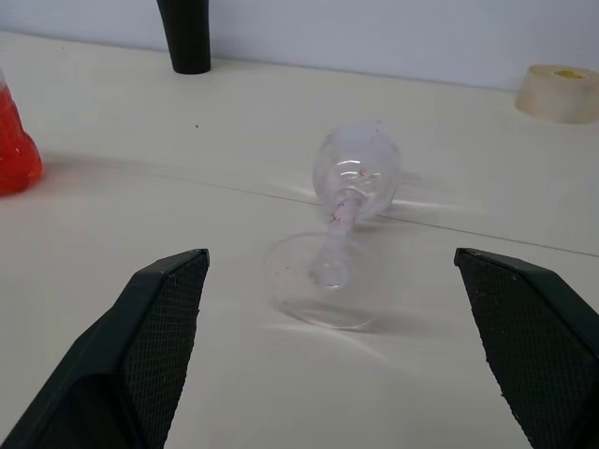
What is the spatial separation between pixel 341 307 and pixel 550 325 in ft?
0.557

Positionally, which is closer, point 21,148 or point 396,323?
point 396,323

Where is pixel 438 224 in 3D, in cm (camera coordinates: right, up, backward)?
(11.7, 0.0, -30.2)

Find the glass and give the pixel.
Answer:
[354, 172]

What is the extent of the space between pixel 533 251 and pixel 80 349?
31.1 cm

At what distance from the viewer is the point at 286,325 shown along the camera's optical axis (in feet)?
0.725

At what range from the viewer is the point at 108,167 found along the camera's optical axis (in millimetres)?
354

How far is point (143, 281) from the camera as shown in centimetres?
7.4

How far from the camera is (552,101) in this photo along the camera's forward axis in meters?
0.482

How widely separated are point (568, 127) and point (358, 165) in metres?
0.385

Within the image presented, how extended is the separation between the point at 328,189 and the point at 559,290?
0.211 m

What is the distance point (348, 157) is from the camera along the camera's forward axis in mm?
273

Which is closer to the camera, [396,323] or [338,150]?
[396,323]

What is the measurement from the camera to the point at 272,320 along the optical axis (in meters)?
0.224

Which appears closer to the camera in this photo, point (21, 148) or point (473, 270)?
point (473, 270)

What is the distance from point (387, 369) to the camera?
0.196 metres

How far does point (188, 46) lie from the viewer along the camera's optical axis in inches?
21.69

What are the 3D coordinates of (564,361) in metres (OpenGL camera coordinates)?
(0.047, -0.024, -0.063)
